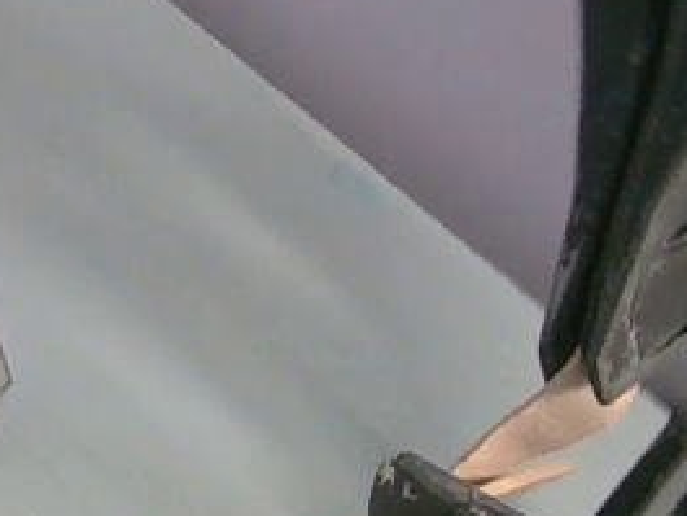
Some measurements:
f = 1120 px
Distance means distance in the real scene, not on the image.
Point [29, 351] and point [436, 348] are 286 mm apart.
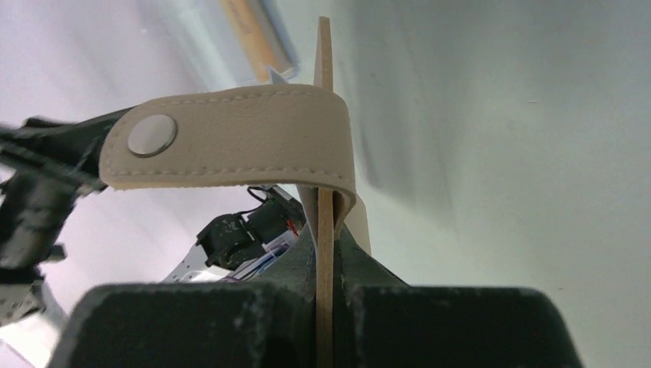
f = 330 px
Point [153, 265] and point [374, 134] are 822 mm apart.
